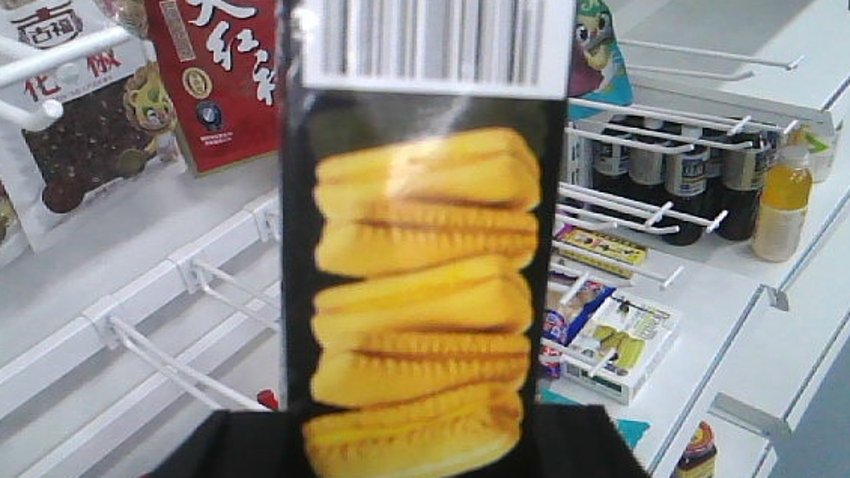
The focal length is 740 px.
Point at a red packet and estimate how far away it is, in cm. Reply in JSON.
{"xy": [212, 36], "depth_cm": 56.2}
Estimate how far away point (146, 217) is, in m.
0.620
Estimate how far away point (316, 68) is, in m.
0.083
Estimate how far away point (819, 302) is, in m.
1.411
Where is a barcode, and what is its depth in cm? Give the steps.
Location: (464, 14)
Edges: (305, 5), (572, 16)
Span in pixels = √((572 - 305)² + (16 - 5)²) = 267 px
Actual span ≈ 3.0 cm
Distance from the camera = focal length × actual span / span in pixels = 740 × 3.0 / 267 = 8.3 cm
